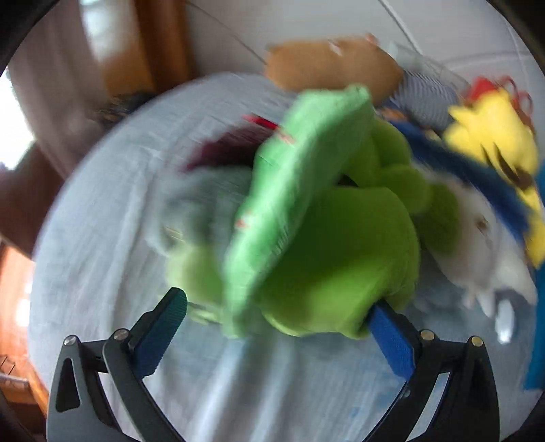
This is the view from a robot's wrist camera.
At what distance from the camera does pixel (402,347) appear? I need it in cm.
roughly 6.2 cm
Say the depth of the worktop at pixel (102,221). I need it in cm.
roughly 25.2 cm
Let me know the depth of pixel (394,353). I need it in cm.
roughly 6.7 cm
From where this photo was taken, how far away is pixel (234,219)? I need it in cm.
roughly 17.0 cm
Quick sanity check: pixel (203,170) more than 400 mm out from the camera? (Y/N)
N
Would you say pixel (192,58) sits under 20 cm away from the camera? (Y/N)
N
